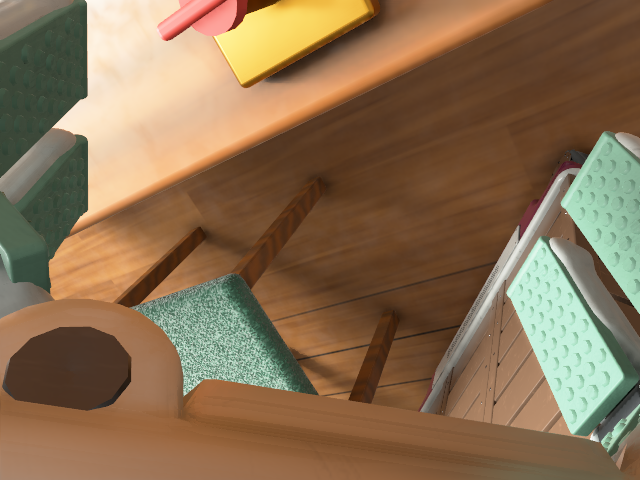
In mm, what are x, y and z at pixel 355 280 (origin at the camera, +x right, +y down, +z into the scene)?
(87, 99, 1316)

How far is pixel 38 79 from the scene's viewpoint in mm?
92

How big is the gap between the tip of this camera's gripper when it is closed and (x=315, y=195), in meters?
1.03

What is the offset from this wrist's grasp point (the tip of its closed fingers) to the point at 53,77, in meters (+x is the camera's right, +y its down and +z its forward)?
(-0.052, -0.013, -0.030)

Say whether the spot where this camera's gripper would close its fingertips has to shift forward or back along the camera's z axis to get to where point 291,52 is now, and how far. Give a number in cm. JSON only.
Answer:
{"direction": "forward", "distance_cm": 16.2}

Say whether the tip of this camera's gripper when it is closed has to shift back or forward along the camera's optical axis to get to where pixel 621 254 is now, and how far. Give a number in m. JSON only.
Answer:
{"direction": "back", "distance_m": 0.019}

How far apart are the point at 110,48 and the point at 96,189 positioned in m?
0.11

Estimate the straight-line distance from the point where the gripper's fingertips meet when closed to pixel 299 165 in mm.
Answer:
1090

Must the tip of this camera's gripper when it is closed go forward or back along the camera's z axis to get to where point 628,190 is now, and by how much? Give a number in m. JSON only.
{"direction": "back", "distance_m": 0.019}

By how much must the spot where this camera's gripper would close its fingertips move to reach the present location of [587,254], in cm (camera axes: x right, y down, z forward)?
(6.4, 2.0, 0.7)

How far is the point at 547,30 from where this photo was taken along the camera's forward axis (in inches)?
35.94

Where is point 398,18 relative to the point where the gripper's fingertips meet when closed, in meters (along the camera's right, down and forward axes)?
(0.038, -0.099, 0.153)

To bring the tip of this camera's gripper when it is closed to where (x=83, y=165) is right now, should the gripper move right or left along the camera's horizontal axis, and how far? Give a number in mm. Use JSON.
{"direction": "left", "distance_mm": 57}

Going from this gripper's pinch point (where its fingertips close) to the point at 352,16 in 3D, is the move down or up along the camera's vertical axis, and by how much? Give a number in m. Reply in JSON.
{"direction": "up", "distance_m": 0.095}

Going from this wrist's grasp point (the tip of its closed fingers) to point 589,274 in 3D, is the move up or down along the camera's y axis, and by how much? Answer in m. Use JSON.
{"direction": "down", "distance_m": 0.025}

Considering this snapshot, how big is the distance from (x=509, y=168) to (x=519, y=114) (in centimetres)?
10.8

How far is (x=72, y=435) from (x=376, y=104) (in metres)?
1.09

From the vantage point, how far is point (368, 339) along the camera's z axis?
4.589 ft

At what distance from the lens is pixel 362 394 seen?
1091 mm

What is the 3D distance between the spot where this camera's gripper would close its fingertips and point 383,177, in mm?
1039
